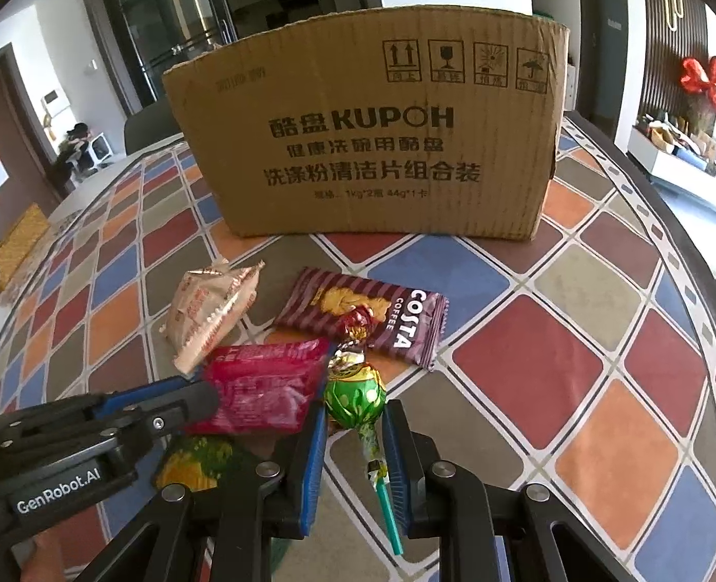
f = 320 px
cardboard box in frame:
1
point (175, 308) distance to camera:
6.0 in
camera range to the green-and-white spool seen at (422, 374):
green-and-white spool not found
